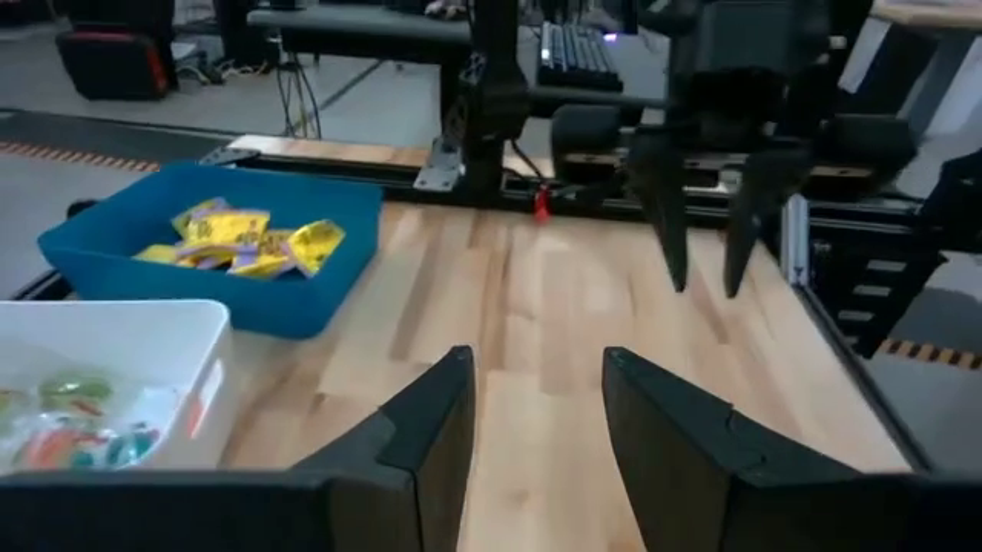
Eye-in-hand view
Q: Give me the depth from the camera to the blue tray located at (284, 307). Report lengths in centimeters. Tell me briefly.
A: Roughly 41.1 centimetres.
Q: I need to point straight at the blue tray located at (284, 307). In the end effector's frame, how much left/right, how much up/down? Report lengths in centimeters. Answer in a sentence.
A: Go 18.6 centimetres left and 10.6 centimetres down.
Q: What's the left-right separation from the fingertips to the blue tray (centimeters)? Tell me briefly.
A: 18.6 centimetres left.
